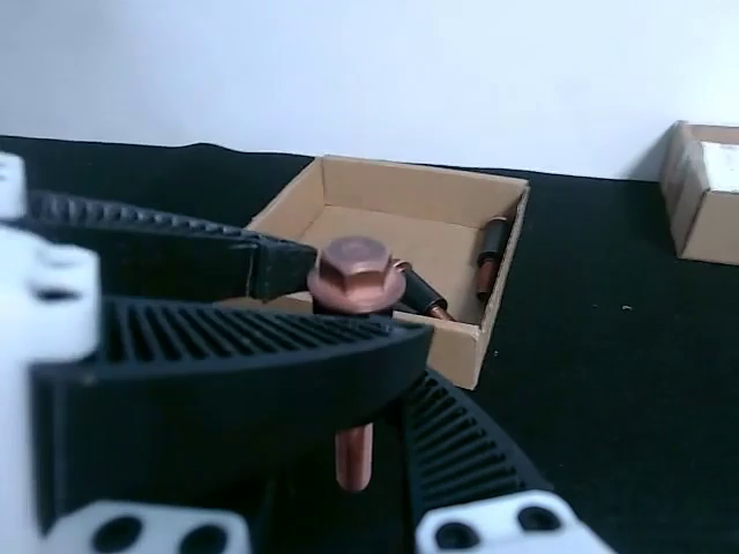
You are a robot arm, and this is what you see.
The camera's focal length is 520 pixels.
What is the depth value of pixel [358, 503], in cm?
Close to 22.4 cm.
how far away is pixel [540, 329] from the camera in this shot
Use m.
The camera is 0.302 m from pixel [540, 329].
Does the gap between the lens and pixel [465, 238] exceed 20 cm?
Yes
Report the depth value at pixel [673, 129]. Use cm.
40.7 cm from the camera.
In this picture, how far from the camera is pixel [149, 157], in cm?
Somewhere near 50.1 cm.
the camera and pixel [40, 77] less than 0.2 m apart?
No
